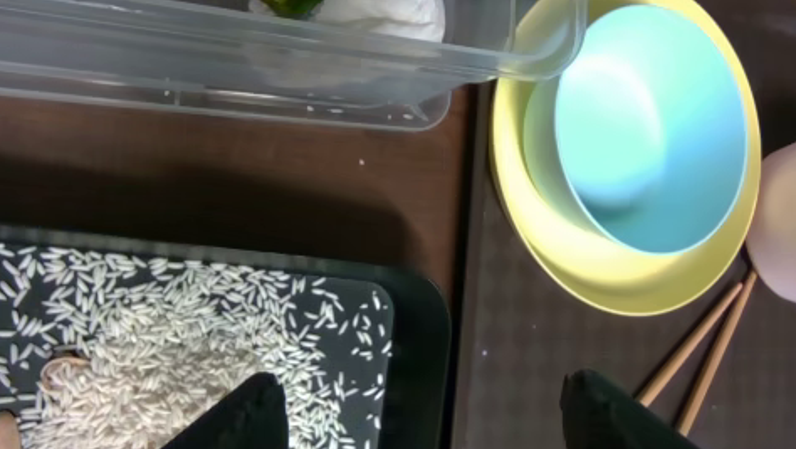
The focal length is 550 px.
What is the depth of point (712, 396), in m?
0.332
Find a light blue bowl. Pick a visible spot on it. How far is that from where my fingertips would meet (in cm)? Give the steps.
Where the fingertips would meet: at (414, 399), depth: about 9.5 cm
Light blue bowl: at (647, 115), depth: about 31.4 cm
Ahead = object depth - fingertip depth = 31.4 - 9.5 = 21.9 cm
Right of the fingertips: about 13.2 cm
Down from the fingertips: about -8.6 cm
Total distance = sqrt(ahead^2 + right^2 + down^2) = sqrt(21.9^2 + 13.2^2 + (-8.6)^2) = 27.0 cm
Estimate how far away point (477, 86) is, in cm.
27.7
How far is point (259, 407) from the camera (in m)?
0.086
